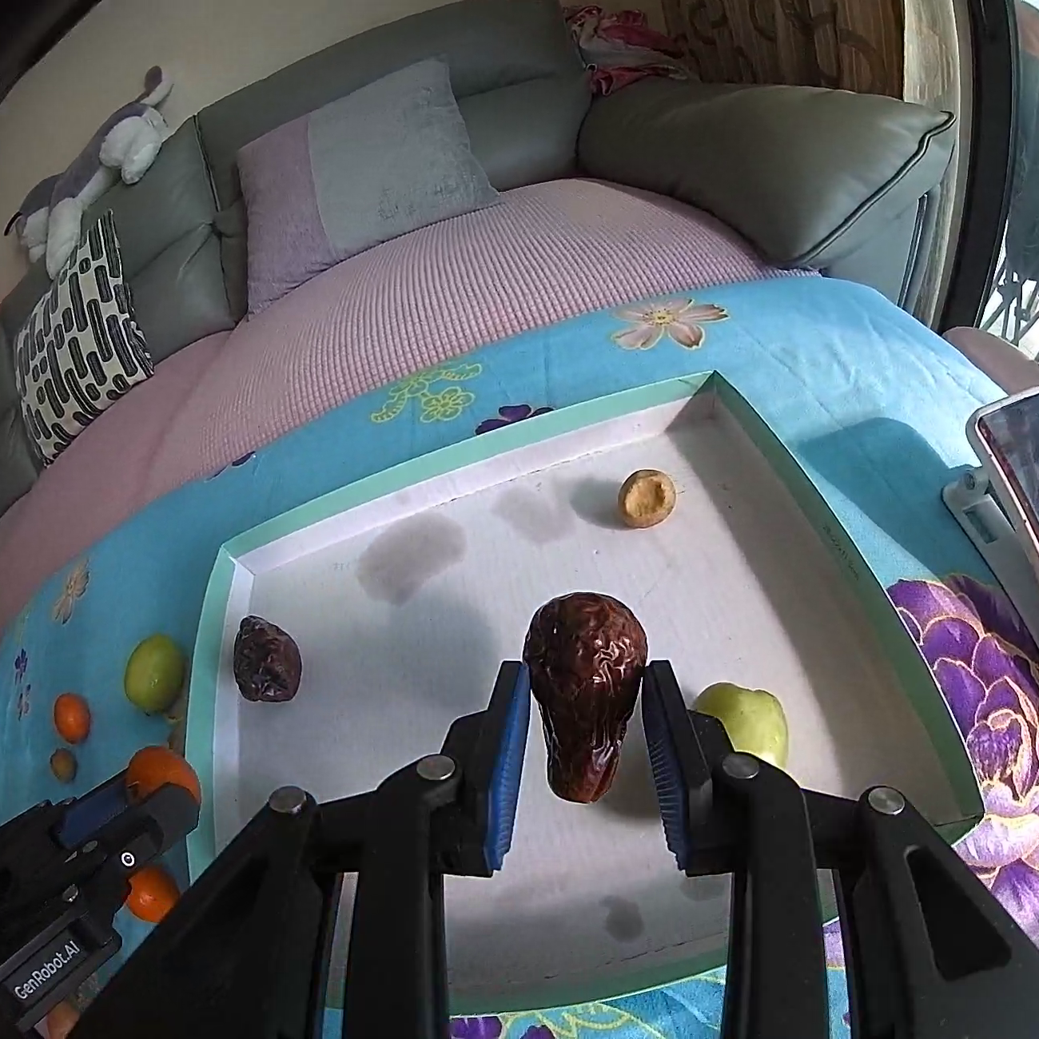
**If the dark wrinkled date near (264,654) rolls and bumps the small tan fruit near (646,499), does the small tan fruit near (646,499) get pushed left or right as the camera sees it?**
right

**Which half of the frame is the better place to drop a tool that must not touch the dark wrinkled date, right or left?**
right

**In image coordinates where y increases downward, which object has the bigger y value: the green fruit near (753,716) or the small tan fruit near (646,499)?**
the green fruit

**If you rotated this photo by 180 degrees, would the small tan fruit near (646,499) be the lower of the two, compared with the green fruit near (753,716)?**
yes

